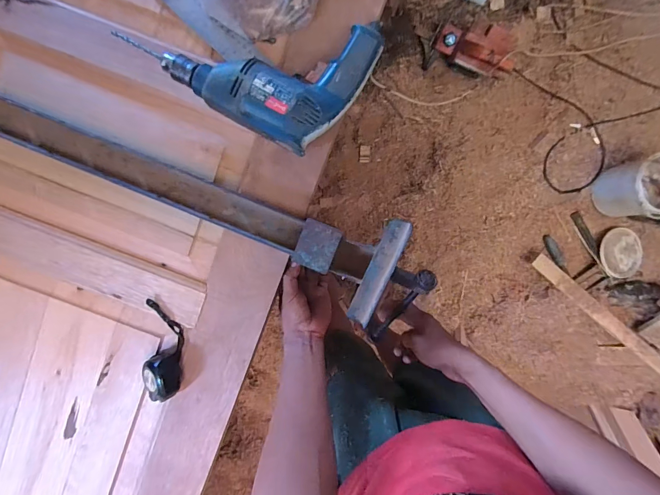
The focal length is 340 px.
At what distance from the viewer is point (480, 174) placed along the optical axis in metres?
1.290

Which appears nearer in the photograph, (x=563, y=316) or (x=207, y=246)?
(x=207, y=246)

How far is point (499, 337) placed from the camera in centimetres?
133.5

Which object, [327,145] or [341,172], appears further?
[341,172]

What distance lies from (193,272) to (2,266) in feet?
0.996

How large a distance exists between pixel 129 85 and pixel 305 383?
488 millimetres

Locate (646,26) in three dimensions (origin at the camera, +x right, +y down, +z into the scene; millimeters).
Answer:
(1196, -835, 1302)

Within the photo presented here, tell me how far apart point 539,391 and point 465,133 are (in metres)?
1.099

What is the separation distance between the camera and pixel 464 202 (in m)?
1.294

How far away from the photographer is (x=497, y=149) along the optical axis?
1281 mm

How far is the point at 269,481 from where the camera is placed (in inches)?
14.22

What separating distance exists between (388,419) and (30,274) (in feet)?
1.963

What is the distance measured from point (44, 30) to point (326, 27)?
408mm

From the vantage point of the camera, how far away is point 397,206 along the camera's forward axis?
132.8 cm

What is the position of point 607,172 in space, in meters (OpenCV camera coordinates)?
(1.055, -0.285, 1.311)

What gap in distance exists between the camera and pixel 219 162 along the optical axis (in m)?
0.493

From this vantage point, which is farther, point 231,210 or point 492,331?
point 492,331

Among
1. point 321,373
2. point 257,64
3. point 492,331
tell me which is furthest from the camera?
point 492,331

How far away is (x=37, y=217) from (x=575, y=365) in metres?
1.776

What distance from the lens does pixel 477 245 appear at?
1292mm

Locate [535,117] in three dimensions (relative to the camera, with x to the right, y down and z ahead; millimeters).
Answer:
(758, -479, 1269)

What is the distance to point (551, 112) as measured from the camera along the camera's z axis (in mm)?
1270

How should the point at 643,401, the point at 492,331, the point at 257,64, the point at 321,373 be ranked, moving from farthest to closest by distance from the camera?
the point at 643,401
the point at 492,331
the point at 321,373
the point at 257,64
